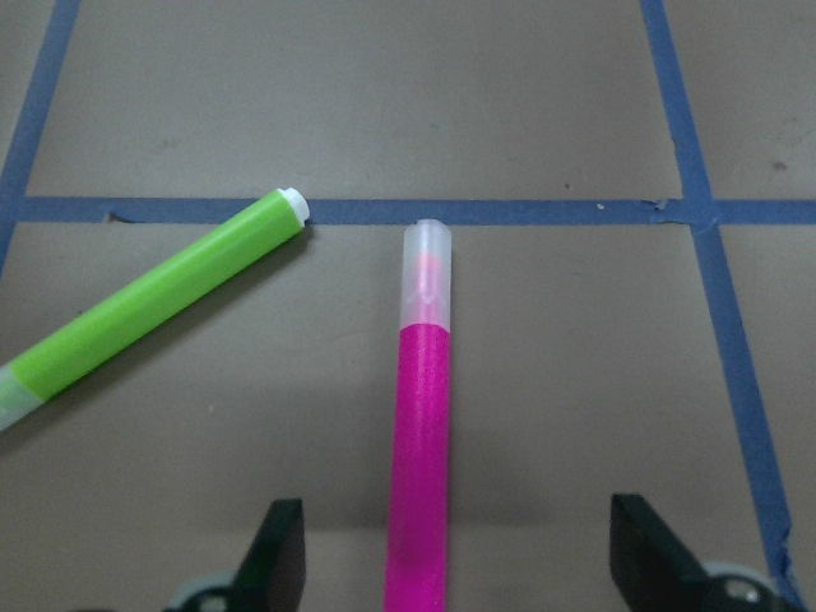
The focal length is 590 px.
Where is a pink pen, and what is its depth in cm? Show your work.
Position in the image: (417, 509)
Edge pixels: (396, 415), (448, 417)
Size in the image = √((448 - 396)² + (417 - 415)²) = 52 px
Real size ≈ 1.5 cm
Depth = focal length × real size / size in the image = 590 × 1.5 / 52 = 17.0 cm
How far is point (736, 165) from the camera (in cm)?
21.5
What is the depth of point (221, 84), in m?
0.227
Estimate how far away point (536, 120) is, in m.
0.222
